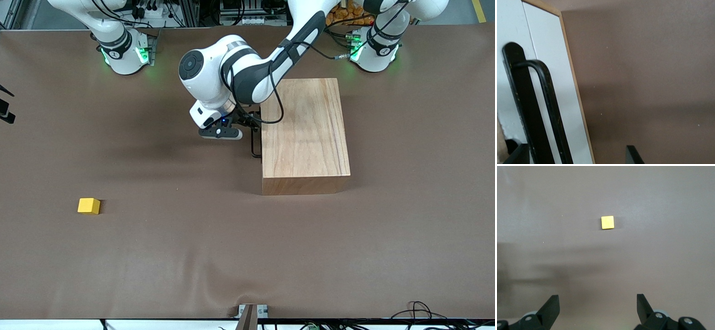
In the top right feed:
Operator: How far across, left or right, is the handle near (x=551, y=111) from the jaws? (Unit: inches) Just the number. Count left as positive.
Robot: 1.0
